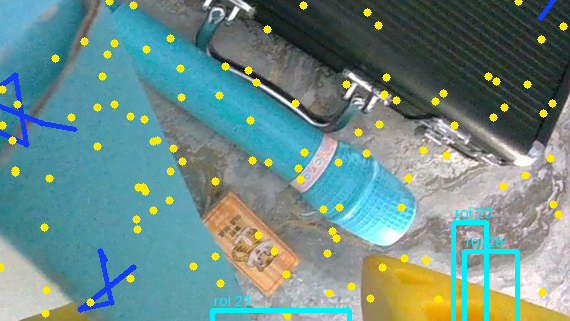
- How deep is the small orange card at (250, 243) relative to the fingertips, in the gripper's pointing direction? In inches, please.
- 5.3 inches
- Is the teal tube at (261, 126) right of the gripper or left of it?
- left
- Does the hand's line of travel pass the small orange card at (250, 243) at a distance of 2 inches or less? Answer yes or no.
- no
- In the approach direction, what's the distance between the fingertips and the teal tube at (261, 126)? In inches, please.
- 5.9 inches
